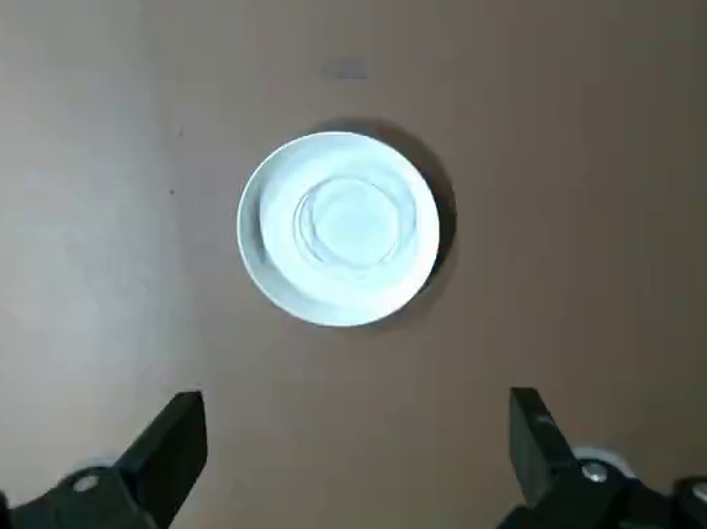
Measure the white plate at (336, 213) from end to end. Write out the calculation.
True size ≈ 18.4 cm
Edges: (238, 229), (438, 229)
Apparent size = 438 - 238 = 200 px
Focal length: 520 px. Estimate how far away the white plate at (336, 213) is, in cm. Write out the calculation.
Distance from the camera = focal length × true size / apparent size = 520 × 18.4 / 200 = 47.8 cm
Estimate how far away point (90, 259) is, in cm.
50.3
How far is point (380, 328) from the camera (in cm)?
51.4
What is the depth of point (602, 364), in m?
0.52
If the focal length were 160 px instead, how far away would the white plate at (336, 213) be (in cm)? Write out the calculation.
Distance from the camera = focal length × true size / apparent size = 160 × 18.4 / 200 = 14.7 cm
